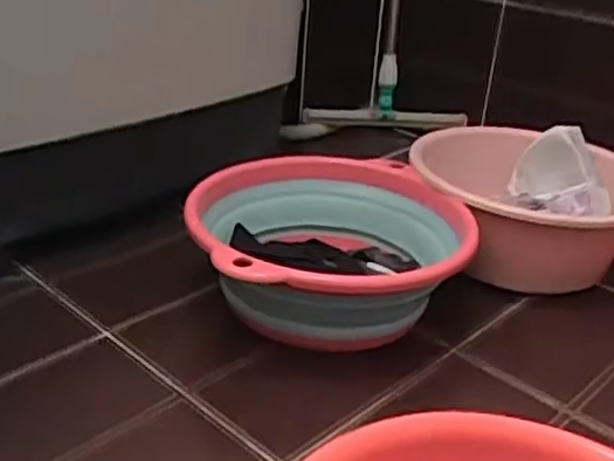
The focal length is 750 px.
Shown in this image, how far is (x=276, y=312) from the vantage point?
85.3 cm

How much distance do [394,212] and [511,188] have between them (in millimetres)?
288

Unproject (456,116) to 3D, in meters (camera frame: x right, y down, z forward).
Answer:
(0.310, -0.237, 1.571)

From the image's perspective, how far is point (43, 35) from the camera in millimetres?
1300

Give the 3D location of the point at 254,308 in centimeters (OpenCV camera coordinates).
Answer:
(-6.1, 9.0, 86.8)

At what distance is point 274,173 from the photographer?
1073 mm

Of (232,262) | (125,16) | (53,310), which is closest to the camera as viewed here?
(232,262)

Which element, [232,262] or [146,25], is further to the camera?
[146,25]

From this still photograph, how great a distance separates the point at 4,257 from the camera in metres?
1.04

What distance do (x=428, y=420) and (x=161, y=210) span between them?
0.60m

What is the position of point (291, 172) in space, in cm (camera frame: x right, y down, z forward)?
(-2.2, -8.4, 108.2)

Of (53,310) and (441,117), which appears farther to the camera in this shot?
(441,117)

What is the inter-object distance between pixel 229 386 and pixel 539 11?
97.0 centimetres

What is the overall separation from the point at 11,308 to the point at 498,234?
62.6cm

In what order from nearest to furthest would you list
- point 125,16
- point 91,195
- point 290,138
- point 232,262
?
point 232,262, point 91,195, point 125,16, point 290,138

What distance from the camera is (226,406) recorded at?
851 millimetres

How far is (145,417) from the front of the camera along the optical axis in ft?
2.49

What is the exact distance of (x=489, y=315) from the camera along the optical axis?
0.99m

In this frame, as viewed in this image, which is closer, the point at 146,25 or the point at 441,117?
the point at 146,25

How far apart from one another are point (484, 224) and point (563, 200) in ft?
0.76

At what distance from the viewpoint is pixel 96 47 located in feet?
4.30

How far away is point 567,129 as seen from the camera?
3.860 ft

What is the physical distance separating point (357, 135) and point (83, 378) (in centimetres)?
87.3
